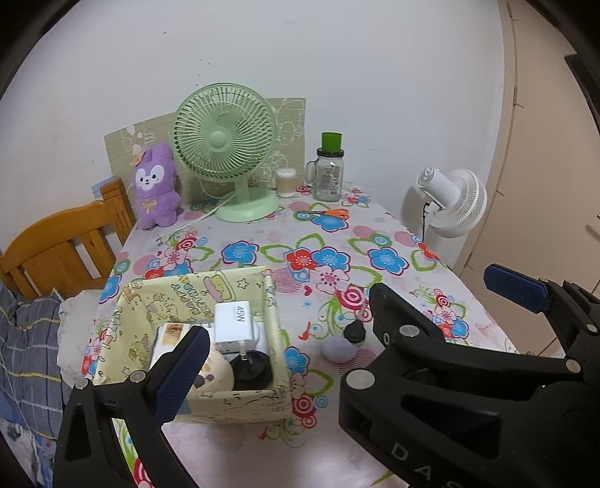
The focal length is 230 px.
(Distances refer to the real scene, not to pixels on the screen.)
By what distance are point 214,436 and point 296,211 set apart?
0.508 metres

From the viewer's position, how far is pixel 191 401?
0.141 metres

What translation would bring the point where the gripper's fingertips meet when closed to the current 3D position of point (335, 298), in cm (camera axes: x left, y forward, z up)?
(-5.2, 22.2, -2.2)

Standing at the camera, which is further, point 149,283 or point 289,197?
point 289,197

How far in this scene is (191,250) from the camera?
0.446m

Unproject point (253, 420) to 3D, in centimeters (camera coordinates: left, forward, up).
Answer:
(5.0, 19.2, -16.1)

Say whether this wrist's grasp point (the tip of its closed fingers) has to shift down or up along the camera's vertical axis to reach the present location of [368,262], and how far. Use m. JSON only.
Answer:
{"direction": "up", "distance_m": 0.035}

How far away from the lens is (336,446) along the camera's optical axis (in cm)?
18.8

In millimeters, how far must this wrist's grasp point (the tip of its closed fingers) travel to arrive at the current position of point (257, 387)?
156

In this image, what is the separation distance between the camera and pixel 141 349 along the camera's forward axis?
0.742ft

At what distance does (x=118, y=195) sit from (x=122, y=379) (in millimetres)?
547

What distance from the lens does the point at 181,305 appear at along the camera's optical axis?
0.266 m

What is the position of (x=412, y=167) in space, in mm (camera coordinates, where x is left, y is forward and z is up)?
(-439, 786, 377)

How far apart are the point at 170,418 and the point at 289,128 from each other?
2.253 feet

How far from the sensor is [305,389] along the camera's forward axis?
24.4 centimetres

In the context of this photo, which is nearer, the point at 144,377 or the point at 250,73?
the point at 144,377

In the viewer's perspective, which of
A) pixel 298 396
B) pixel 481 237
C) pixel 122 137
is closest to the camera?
pixel 298 396

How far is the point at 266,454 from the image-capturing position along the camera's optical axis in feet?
0.589

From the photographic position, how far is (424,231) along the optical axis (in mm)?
790

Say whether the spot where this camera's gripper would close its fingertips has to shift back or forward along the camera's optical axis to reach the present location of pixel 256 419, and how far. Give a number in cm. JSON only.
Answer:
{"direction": "forward", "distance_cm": 6.0}

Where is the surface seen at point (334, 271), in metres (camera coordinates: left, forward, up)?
(-0.057, 0.401, -0.017)

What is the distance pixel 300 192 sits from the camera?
0.661 metres

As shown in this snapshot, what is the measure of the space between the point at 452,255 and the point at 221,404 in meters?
1.521

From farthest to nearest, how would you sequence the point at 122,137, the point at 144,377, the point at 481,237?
the point at 481,237
the point at 122,137
the point at 144,377

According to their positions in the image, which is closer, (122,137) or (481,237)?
(122,137)

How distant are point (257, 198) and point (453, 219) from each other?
657 mm

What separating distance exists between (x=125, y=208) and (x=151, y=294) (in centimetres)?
45.5
